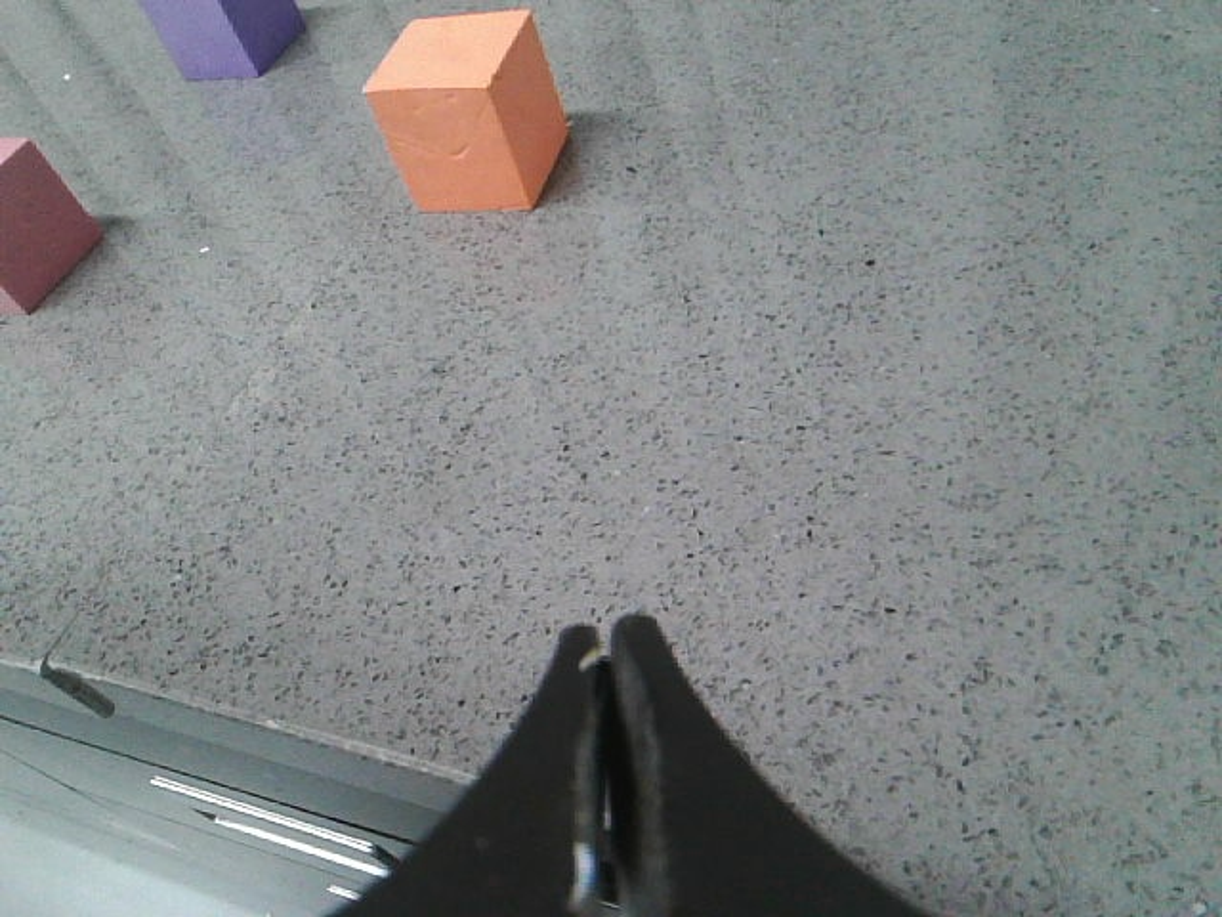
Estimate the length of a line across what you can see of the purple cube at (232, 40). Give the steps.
True size: about 7.9 cm
Edges: (161, 40), (293, 40)
Size in pixels = 293 - 161 = 132 px
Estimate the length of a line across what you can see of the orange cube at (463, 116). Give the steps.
True size: about 8.0 cm
Edges: (385, 143), (554, 87)
Size in pixels = sqrt((554 - 385)^2 + (143 - 87)^2) = 178 px
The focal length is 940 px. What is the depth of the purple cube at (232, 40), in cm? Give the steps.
Depth = focal length * true size / size in pixels = 940 * 7.9 / 132 = 56.3 cm
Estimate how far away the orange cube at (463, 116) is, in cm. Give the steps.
Depth = focal length * true size / size in pixels = 940 * 8.0 / 178 = 42.2 cm
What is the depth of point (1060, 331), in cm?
31.0
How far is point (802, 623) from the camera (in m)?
0.264
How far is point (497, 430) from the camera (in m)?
0.339
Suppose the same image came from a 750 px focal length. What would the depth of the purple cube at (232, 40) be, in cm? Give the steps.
Depth = focal length * true size / size in pixels = 750 * 7.9 / 132 = 44.9 cm
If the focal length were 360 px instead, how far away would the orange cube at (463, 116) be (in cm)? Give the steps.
Depth = focal length * true size / size in pixels = 360 * 8.0 / 178 = 16.2 cm
